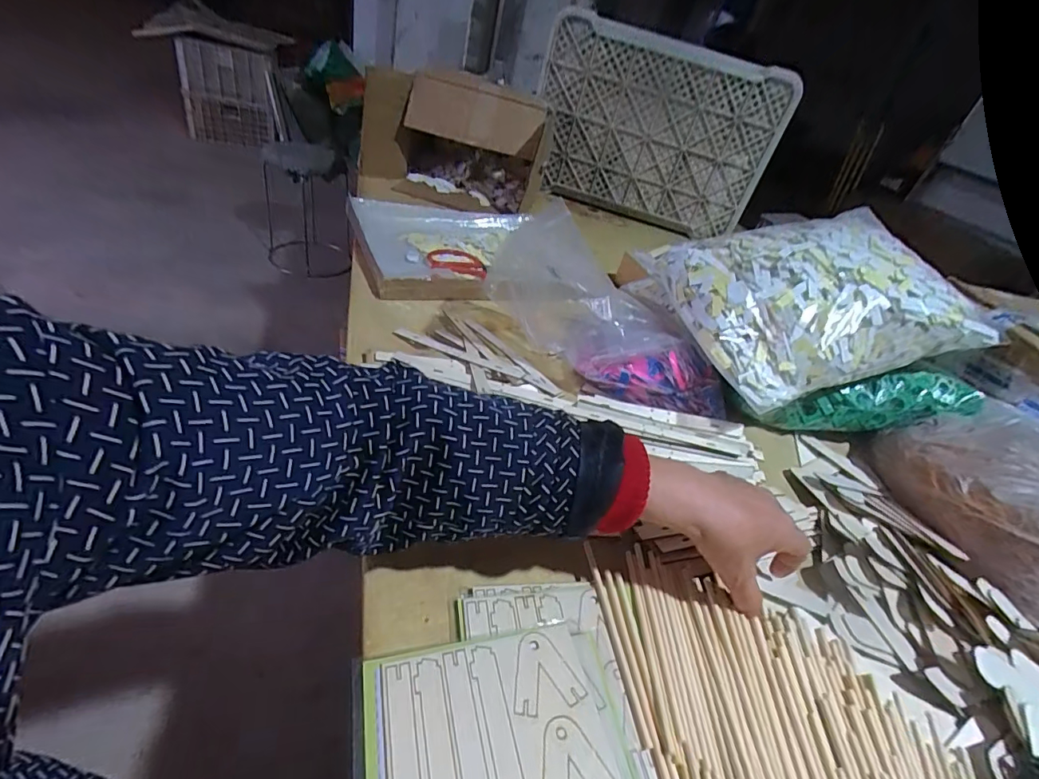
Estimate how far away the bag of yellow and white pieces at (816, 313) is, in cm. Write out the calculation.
Endpoints: (635, 255), (998, 344)
Actual size ≈ 47.1 cm
Size in pixels = sqrt((998 - 635)^2 + (344 - 255)^2) = 374 px
Focal length ≈ 490 px
Distance from the camera = focal length * actual size / size in pixels = 490 * 47.1 / 374 = 61.7 cm
